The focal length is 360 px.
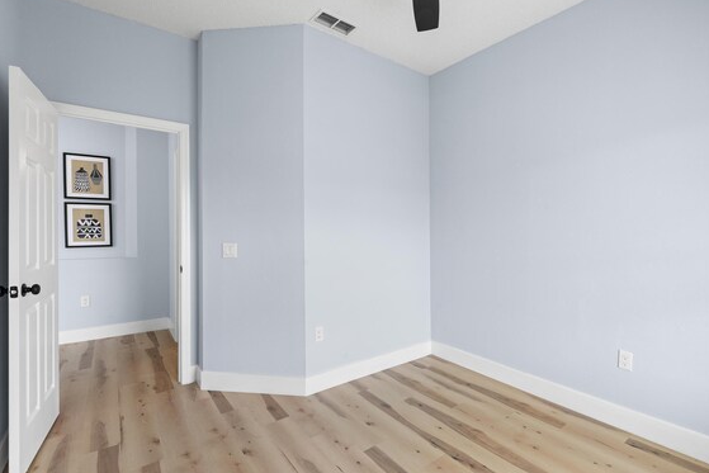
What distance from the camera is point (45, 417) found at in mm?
2147

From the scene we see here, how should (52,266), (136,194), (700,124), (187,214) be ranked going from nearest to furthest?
1. (700,124)
2. (52,266)
3. (187,214)
4. (136,194)

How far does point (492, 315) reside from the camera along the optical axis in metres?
2.94

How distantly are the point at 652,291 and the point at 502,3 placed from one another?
2058 mm

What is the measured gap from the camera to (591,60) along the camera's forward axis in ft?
7.51

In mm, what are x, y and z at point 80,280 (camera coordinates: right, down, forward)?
(-2907, 473, 3956)

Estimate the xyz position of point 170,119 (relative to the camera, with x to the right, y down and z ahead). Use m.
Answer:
(-1.42, -0.90, 2.84)

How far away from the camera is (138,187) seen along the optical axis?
4.28m

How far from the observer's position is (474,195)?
3.07m

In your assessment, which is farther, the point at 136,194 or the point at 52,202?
the point at 136,194

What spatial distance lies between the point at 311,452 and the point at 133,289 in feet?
10.6

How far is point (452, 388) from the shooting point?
2.77 m

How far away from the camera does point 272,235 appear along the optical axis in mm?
2741

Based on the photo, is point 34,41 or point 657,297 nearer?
point 657,297

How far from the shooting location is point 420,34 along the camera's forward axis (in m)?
2.77

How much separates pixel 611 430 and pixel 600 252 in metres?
1.10

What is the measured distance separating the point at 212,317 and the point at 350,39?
2.45 meters

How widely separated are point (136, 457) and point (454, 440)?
1762mm

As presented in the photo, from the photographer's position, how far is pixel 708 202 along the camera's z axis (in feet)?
5.98

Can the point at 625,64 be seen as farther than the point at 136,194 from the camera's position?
No

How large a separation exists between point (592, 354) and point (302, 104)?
8.78 feet

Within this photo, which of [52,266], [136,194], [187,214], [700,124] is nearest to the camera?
[700,124]

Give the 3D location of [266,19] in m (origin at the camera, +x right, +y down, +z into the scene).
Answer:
(-0.63, -1.57, 2.62)
